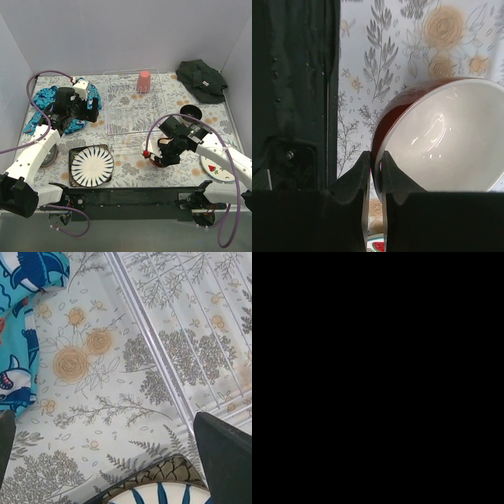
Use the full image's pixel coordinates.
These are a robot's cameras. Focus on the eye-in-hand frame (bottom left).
How far should I advance the hand so its fingertips are level with the rack located at <238, 307>? A rough figure will do. Tell me briefly.
Answer: The rack located at <238, 307>: 220 millimetres.
Give the straight-line distance between the dark square plate located at <128, 487> and the tool tip. A rough figure will do. Tell me briefly.
Answer: It's 194 millimetres.
Checking alignment with the rack located at <238, 307>: does the arm go left or right? Tell me briefly.
Answer: Right, as far as I can tell.
